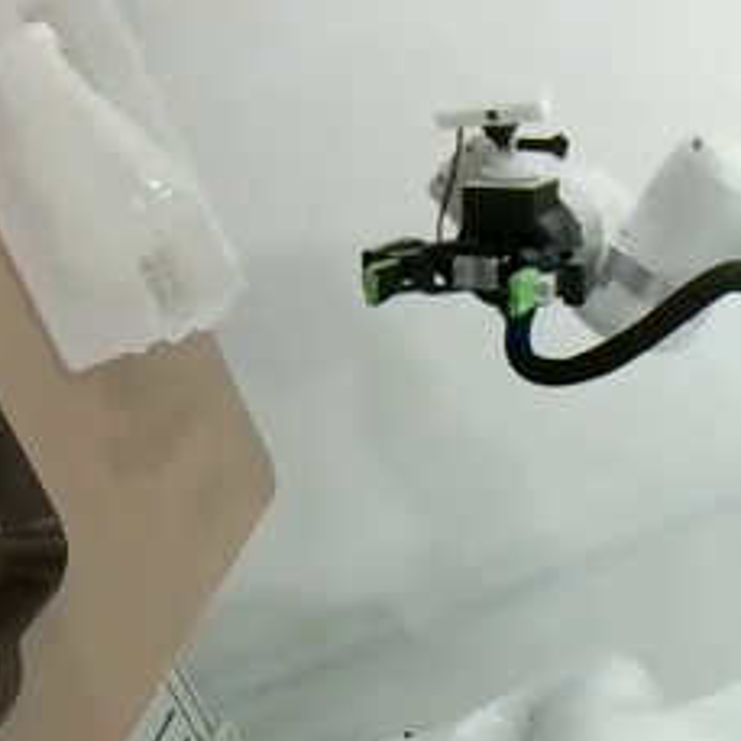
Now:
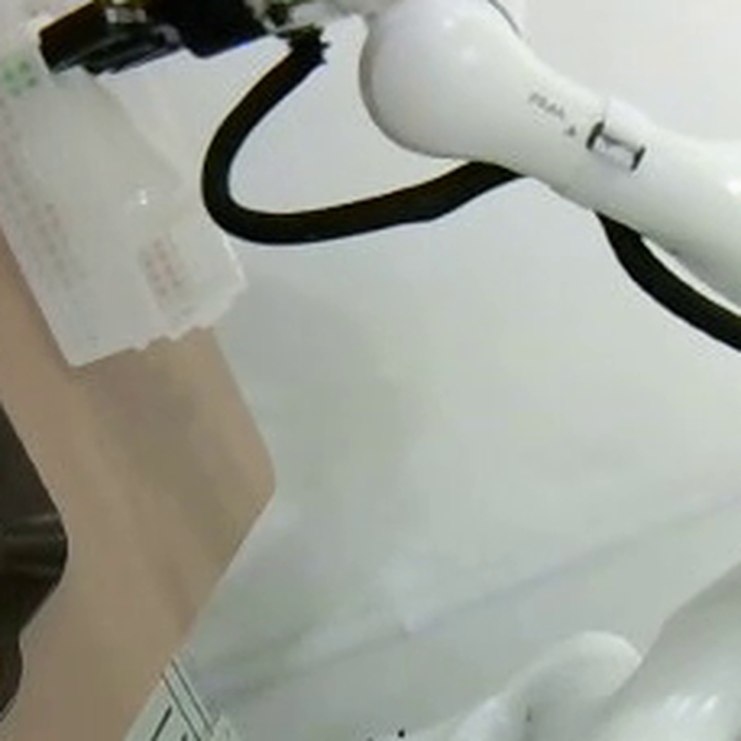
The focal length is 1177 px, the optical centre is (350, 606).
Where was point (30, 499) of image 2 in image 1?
[30, 503]
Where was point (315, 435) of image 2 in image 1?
[317, 437]
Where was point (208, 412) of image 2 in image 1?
[209, 415]
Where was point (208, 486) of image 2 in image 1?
[209, 489]
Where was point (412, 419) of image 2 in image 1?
[414, 420]
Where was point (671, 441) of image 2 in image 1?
[672, 442]
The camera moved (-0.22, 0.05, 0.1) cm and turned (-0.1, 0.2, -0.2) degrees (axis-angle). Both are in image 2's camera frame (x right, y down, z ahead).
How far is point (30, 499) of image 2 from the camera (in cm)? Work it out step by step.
Same point in image 1: (30, 503)
Lens distortion: too large to triangulate
Depth by eye ≈ 57.6 cm
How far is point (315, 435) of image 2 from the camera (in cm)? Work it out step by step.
Same point in image 1: (317, 437)
Lens distortion: small
Without the rotation = (317, 437) rotated by (0.1, -0.2, 0.2) degrees = (313, 435)
Shift in x = 313 − 315 = -2 px, too small to triangulate
Depth by eye ≈ 171.1 cm
